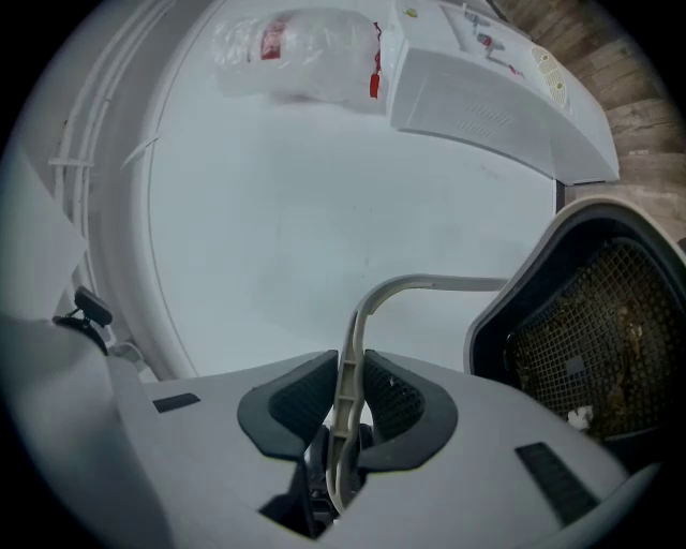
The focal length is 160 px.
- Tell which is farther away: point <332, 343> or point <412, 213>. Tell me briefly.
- Point <332, 343>, by depth.
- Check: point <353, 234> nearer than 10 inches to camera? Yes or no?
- no
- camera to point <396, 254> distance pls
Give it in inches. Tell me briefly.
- Estimated at 19.2 inches.
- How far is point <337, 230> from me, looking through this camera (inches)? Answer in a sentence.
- It's about 19.3 inches away.
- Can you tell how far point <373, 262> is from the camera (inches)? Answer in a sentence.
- The camera is 19.8 inches from point <373, 262>.
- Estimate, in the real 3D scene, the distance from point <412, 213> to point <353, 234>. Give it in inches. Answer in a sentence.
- That's roughly 7.4 inches.
